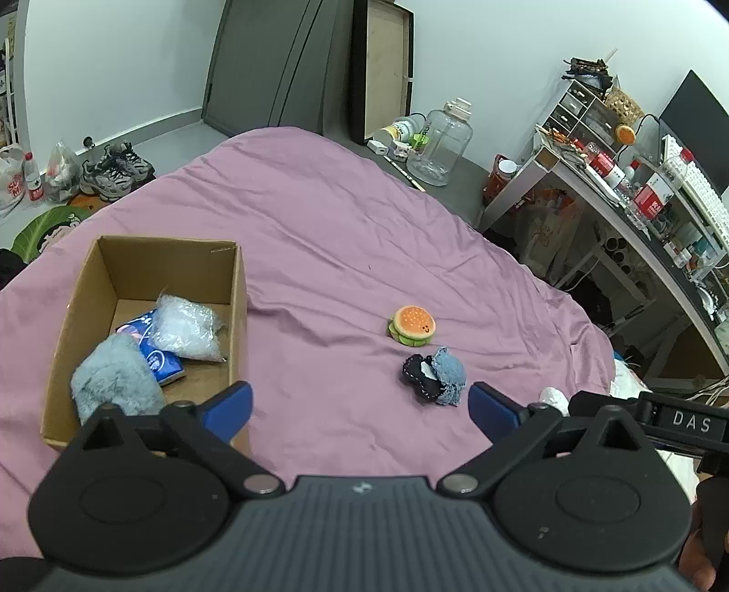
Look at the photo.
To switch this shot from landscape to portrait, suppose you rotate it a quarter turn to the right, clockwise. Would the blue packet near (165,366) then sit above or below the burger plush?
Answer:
above
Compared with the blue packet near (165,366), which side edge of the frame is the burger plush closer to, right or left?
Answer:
right
